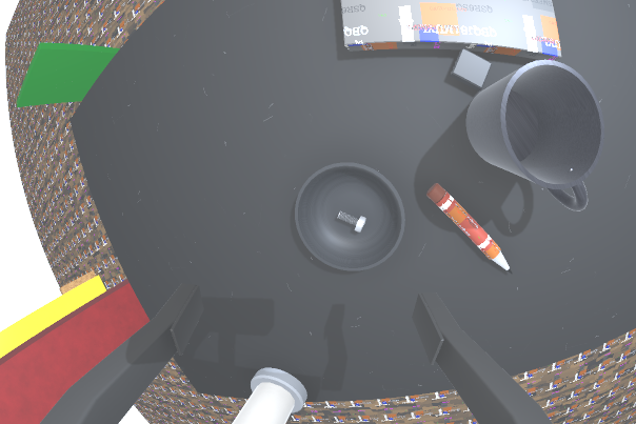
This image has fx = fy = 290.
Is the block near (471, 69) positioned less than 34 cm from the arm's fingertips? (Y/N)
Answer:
Y
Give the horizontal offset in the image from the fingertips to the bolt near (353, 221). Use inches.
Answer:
With respect to the gripper tips, the lateral displacement of the bolt near (353, 221) is 1.5 in right.
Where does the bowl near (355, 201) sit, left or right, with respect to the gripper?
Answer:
For alignment with the bowl near (355, 201), the direction of travel is right.
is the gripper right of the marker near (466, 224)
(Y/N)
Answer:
N
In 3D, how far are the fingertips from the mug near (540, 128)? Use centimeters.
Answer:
Measured from the fingertips, the mug near (540, 128) is 24.4 cm away.
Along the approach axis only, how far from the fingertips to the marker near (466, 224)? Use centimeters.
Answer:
The gripper's remaining advance to be level with the marker near (466, 224) is 11.0 cm.
